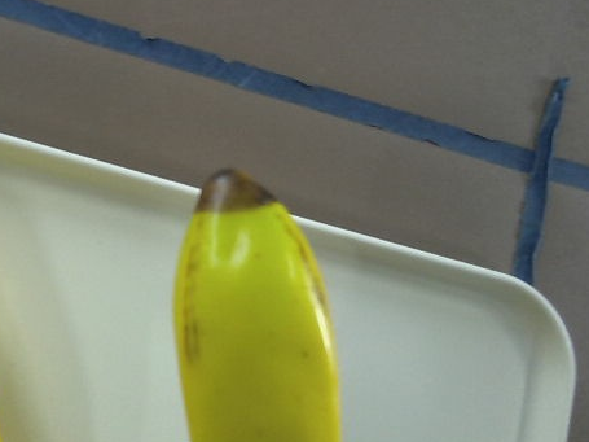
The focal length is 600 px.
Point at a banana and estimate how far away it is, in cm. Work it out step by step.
Pixel: (253, 322)
Opposite edges: (175, 328), (329, 314)
Size in the image = √((329 - 175)² + (328 - 314)²) = 155 px
True size ≈ 3.4 cm
Depth = focal length · true size / size in the image = 600 · 3.4 / 155 = 13.2 cm
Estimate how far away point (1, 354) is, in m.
0.206
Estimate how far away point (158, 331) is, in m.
0.214
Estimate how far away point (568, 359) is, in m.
0.223
